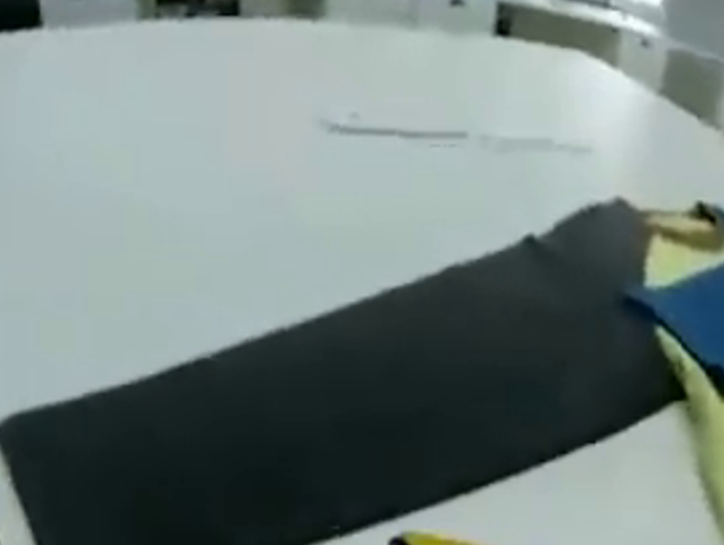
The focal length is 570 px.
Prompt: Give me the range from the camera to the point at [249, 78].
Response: 24.5 in

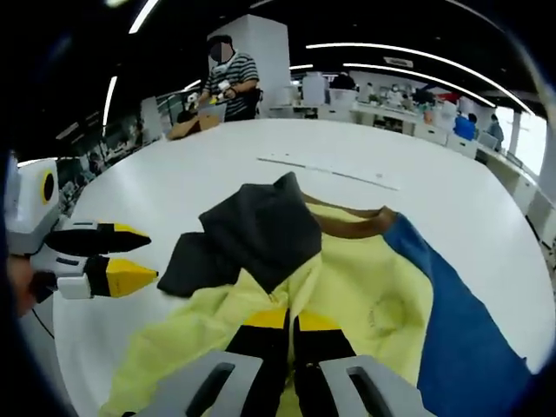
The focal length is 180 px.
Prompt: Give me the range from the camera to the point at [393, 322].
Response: 4.0 in

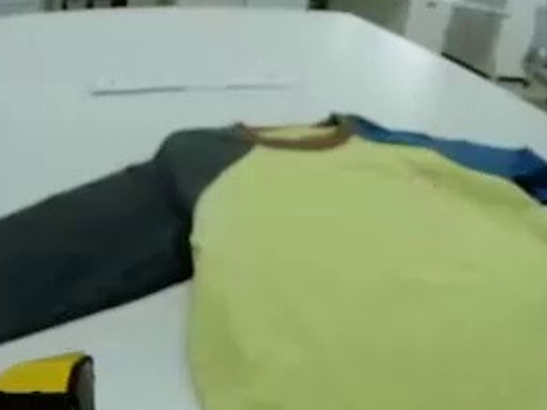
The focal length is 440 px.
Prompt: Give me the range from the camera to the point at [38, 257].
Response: 10.7 in

